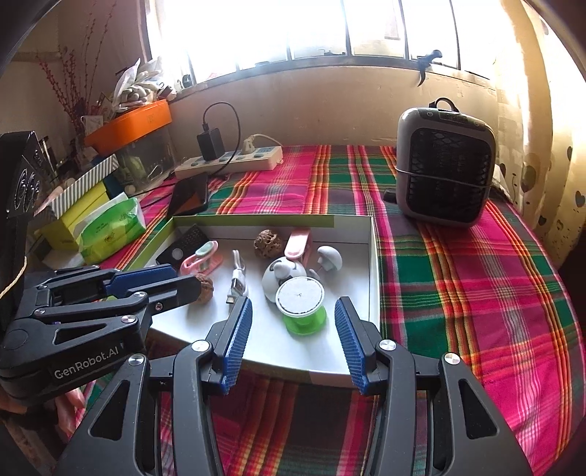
* **farther from camera (the spot at pixel (251, 145) vs the spot at pixel (234, 311)):** the spot at pixel (251, 145)
* **real distance the spot at pixel (310, 60) to the spot at pixel (251, 145):** 25.3 cm
* **farther target (the spot at pixel (310, 60), the spot at pixel (259, 265)):** the spot at pixel (310, 60)
* **the spot at pixel (244, 66) depth:** 43.1 cm
* **farther from lens, the spot at pixel (354, 409) or the spot at pixel (209, 131):** the spot at pixel (209, 131)
* **direct distance the spot at pixel (244, 66)–the spot at pixel (209, 131):** 22.3 cm
* **Distance (the spot at pixel (354, 409), the spot at pixel (259, 265)):** 15.8 cm
